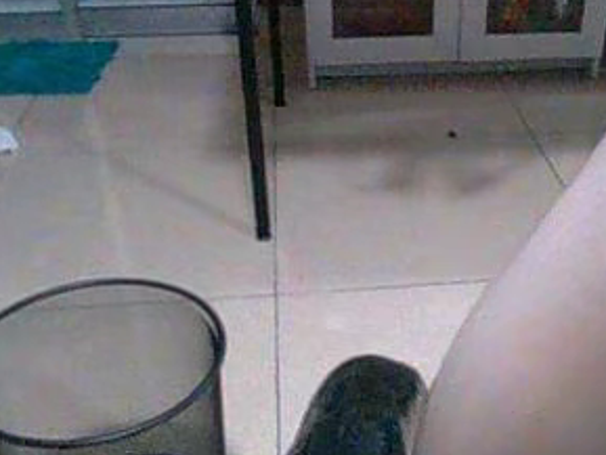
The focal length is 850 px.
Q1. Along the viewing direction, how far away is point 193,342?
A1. 843 mm

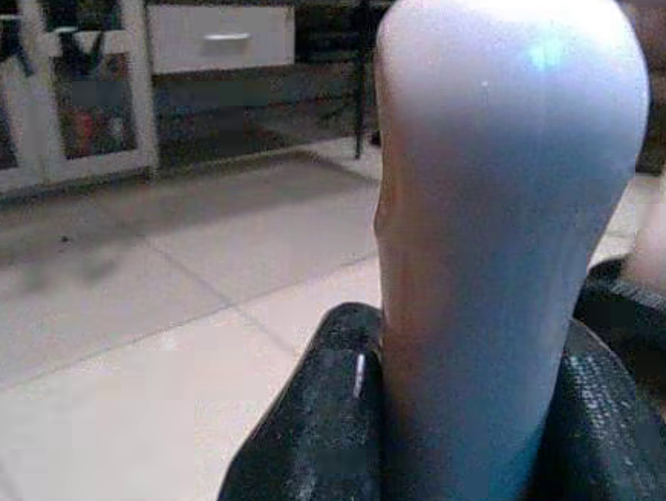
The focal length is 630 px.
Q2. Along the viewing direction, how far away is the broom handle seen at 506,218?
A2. 56 mm

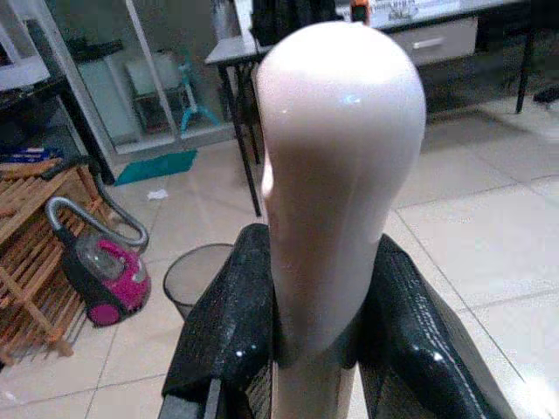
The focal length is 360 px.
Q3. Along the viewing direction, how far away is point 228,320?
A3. 57 mm

